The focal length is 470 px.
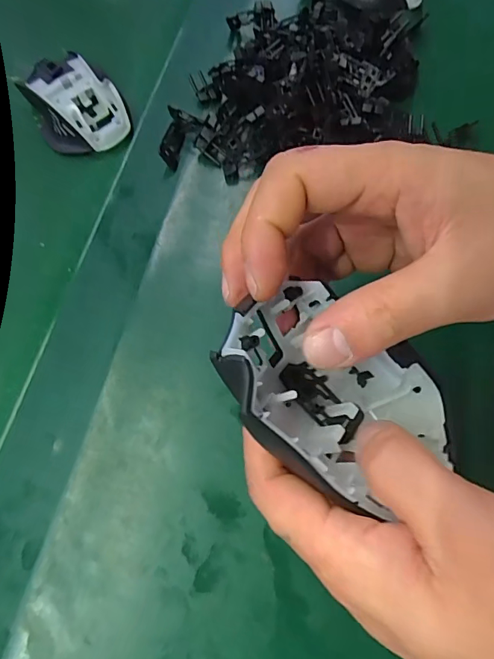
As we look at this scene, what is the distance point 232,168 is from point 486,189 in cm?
22.2

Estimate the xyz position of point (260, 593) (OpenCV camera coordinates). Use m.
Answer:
(0.007, 0.142, 0.252)

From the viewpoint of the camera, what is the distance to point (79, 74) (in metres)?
0.375

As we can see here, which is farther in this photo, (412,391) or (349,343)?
(412,391)

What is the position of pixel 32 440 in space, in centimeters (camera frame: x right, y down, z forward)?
(-13.1, 6.7, 28.4)

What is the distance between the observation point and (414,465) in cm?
16.1

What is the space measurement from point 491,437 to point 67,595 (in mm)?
311

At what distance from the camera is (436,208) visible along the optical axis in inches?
6.79

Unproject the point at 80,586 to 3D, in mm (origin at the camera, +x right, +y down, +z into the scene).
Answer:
(-91, 140, 254)

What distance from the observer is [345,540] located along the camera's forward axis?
16.3 cm

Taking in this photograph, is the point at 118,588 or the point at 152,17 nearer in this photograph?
the point at 118,588

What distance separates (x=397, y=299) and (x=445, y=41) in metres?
0.376

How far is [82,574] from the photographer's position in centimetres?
25.6

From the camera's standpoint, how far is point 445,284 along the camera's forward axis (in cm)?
16.8

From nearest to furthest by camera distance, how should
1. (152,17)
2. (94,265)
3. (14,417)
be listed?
(14,417), (94,265), (152,17)

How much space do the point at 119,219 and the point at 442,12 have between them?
1.207 feet

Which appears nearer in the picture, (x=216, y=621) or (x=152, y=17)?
(x=216, y=621)

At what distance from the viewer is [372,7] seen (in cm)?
40.9

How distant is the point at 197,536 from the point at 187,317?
138 mm

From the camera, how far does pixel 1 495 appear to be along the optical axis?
27.2cm

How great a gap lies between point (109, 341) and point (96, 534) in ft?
0.386

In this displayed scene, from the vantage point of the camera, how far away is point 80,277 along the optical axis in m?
0.334

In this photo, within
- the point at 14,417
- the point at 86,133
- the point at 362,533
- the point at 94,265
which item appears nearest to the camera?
the point at 362,533
